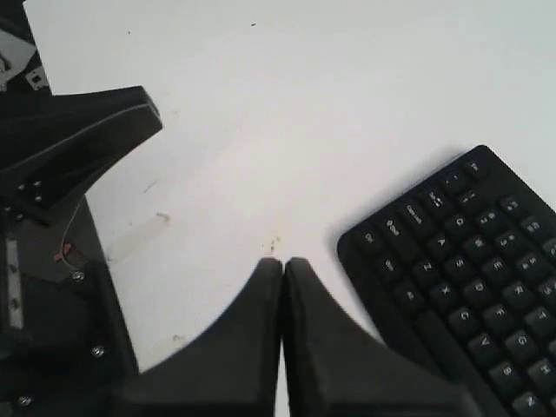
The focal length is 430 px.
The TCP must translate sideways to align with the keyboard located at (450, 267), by 120 mm to the right.
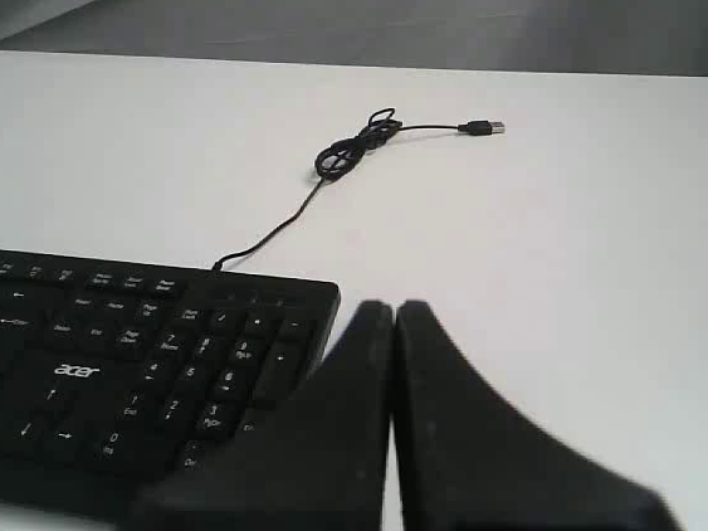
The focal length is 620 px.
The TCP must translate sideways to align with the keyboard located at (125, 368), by 128 mm to the left.
